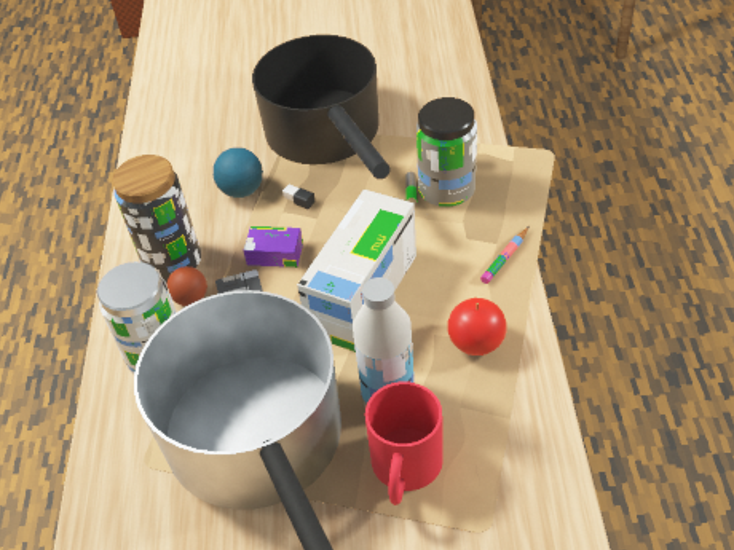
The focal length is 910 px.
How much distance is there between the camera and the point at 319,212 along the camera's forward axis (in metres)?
1.196

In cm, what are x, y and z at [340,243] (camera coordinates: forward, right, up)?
(103.0, -3.0, 3.6)

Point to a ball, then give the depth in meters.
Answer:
[236,172], 1.178 meters

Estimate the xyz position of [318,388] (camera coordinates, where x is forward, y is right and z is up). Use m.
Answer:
(1.004, -0.054, -0.126)

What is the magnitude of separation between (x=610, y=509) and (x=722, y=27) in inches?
57.70

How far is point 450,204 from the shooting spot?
117.5 centimetres

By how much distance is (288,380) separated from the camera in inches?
39.94

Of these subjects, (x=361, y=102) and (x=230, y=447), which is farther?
(x=361, y=102)

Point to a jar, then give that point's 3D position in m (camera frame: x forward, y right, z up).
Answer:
[157, 214], at (1.045, -0.243, 0.070)

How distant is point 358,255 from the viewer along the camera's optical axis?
3.329ft

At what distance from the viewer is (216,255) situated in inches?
45.63

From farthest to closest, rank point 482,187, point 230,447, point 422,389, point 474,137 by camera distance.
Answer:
point 482,187 → point 474,137 → point 230,447 → point 422,389

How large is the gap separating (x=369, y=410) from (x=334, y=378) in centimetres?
4.7

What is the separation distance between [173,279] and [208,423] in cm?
19.1

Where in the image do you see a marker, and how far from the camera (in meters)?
(503, 257), 1.105 meters

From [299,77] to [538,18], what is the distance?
4.600 feet

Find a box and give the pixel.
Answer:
(356,260)

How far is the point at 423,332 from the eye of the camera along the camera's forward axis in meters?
1.051

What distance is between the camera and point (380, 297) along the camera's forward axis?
85.4 cm

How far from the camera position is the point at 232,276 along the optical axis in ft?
3.709

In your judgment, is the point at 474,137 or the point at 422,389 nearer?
the point at 422,389
